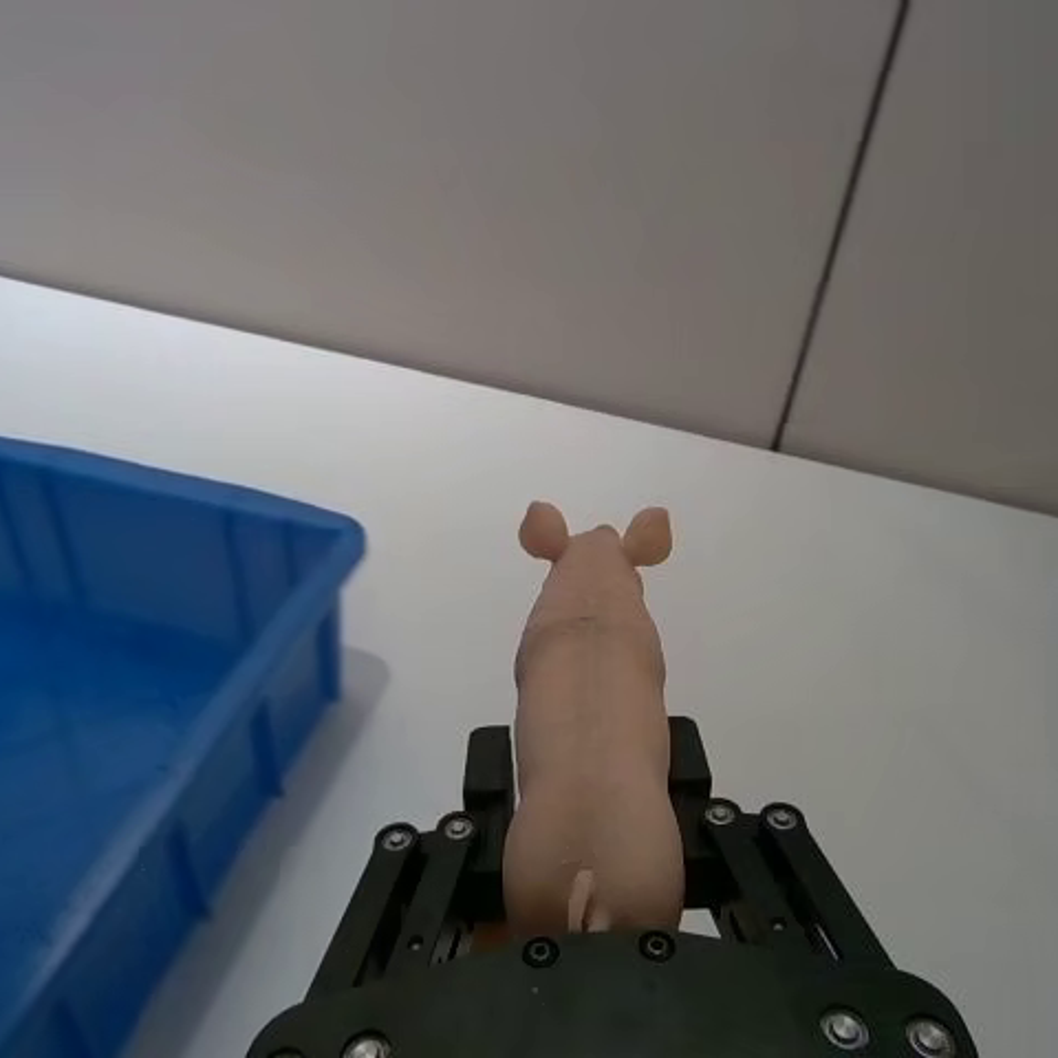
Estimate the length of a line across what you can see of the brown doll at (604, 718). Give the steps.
True size: about 2.7 cm
Edge pixels: (516, 718), (666, 718)
Size in the image = 666 - 516 = 150 px
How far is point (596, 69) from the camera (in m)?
0.449
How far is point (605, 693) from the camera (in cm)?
15.5
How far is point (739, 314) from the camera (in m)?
0.497
